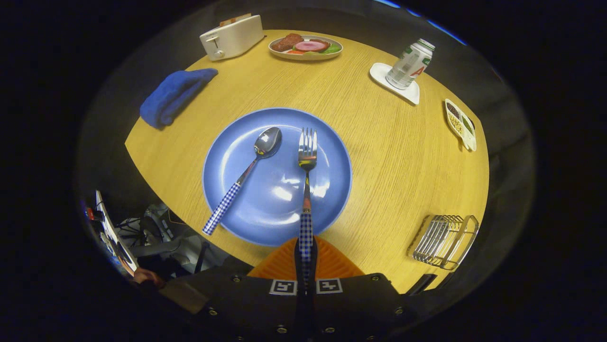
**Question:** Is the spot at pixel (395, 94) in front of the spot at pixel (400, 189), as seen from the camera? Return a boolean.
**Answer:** false

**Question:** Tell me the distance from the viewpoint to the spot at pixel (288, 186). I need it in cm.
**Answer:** 21.0 cm

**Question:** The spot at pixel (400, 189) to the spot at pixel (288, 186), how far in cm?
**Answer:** 17.9 cm

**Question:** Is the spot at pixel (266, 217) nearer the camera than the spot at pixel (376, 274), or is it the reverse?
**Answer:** the spot at pixel (376, 274)

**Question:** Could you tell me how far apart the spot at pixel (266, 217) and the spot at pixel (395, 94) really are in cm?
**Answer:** 39.2 cm

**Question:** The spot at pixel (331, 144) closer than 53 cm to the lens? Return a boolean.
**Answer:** true

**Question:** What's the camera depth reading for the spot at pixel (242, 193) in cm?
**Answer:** 20.2 cm

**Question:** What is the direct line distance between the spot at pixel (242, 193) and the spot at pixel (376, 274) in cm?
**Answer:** 19.2 cm

